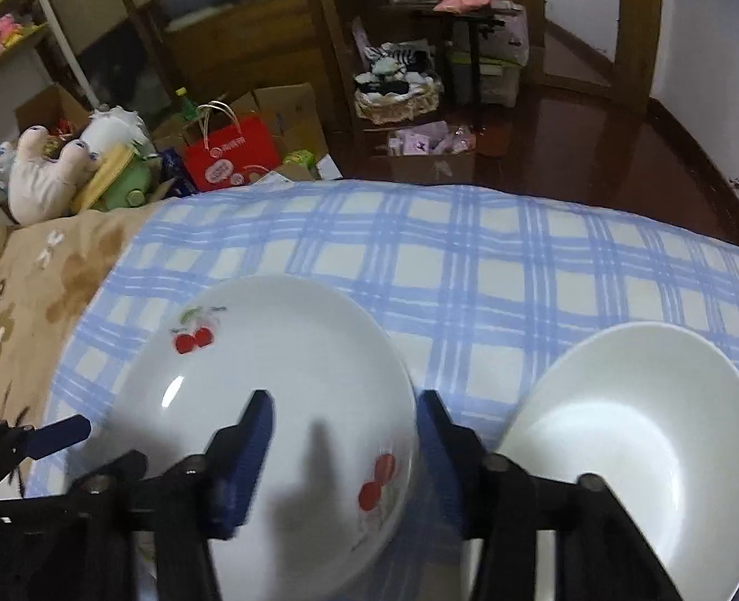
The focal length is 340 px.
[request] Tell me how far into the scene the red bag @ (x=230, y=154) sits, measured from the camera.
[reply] 75.5 centimeters
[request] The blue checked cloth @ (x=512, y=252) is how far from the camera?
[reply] 19.8 centimeters
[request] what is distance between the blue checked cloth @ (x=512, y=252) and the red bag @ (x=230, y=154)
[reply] 78.6 centimeters
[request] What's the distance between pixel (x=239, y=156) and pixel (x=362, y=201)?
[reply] 68.2 centimeters
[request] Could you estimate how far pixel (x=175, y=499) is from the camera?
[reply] 5.8 centimeters
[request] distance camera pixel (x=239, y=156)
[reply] 76.7 centimeters
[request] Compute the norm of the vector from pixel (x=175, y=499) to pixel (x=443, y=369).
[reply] 13.6 centimeters
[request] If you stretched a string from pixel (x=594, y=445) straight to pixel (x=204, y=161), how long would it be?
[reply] 90.5 centimeters
